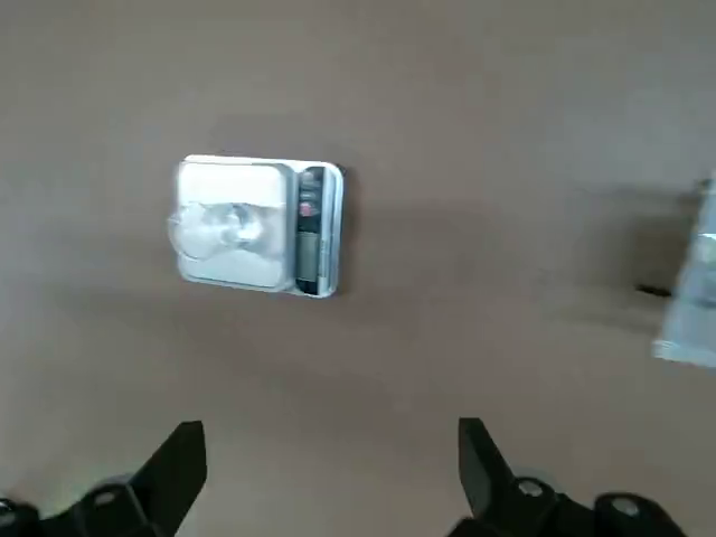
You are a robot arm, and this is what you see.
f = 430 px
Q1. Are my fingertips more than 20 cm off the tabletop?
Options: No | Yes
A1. Yes

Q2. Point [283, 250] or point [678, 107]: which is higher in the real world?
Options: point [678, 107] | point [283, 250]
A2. point [283, 250]

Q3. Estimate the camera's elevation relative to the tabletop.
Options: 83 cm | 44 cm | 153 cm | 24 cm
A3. 44 cm

